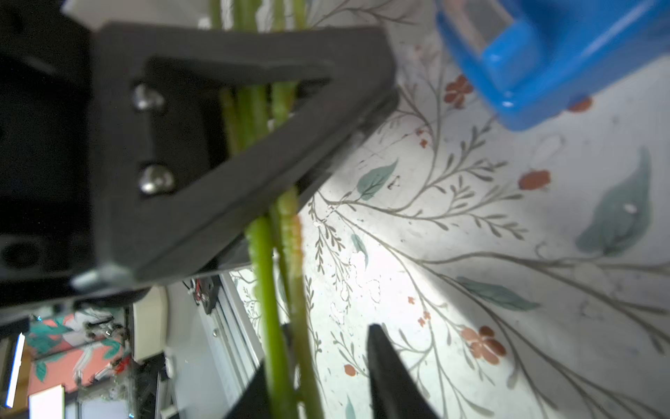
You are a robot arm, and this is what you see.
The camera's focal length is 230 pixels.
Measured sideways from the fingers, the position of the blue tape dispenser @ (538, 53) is 5cm right.
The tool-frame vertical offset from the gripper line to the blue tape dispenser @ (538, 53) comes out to 9cm up.
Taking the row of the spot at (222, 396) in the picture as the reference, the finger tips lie above it.
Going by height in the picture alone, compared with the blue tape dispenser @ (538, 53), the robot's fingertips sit lower.
